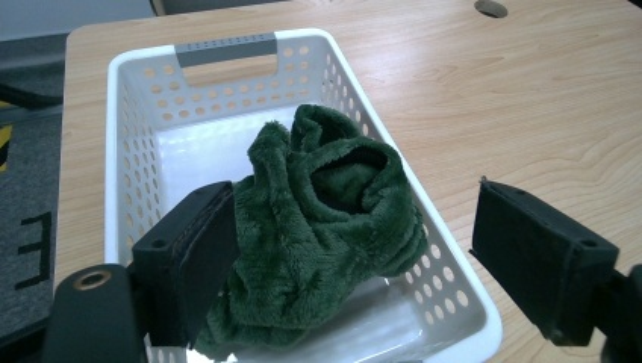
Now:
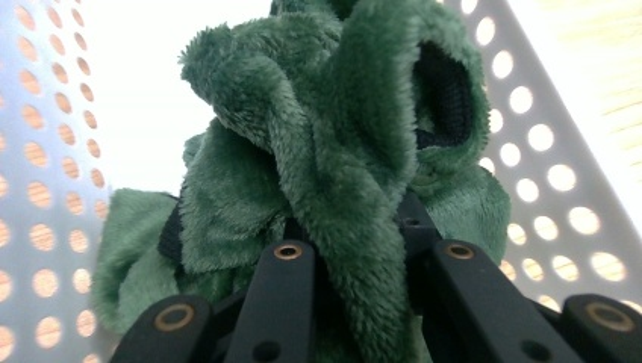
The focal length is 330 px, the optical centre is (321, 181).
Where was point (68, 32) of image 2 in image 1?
[148, 151]
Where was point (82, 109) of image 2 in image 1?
[153, 192]
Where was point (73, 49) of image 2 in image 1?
[149, 160]
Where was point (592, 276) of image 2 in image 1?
[435, 260]
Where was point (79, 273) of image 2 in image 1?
hidden
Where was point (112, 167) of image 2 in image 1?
hidden
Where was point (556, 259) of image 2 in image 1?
[423, 258]
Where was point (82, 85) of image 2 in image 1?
[152, 179]
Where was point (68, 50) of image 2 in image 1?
[148, 160]
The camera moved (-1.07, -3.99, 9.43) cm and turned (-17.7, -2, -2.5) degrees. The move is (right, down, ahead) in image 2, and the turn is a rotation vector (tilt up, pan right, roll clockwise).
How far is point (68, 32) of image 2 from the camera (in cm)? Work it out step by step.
Same point in image 1: (148, 151)
Lens distortion: small
Corrected for the turn = (148, 151) rotated by (17.7, 2, 2.5) degrees = (153, 35)
Disparity in x = 153 − 68 = 85 px
Pixels from centre = 153 − 321 = -168 px
Depth = (focal length × move right − pixels from centre × move ahead) ÷ disparity = (330 × (-1.07) − (-168) × 9.43) ÷ 85 = (-353.1 − (-1584.24)) ÷ 85 = 1231.14 ÷ 85 = 14.5 cm
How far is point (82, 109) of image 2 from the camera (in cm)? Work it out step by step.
Same point in image 1: (153, 192)
Lens distortion: small
Corrected for the turn = (153, 192) rotated by (17.7, 2, 2.5) degrees = (163, 81)
Disparity in x = 163 − 82 = 81 px
Pixels from centre = 163 − 321 = -158 px
Depth = (focal length × move right − pixels from centre × move ahead) ÷ disparity = (330 × (-1.07) − (-158) × 9.43) ÷ 81 = (-353.1 − (-1489.94)) ÷ 81 = 1136.84 ÷ 81 = 14.0 cm
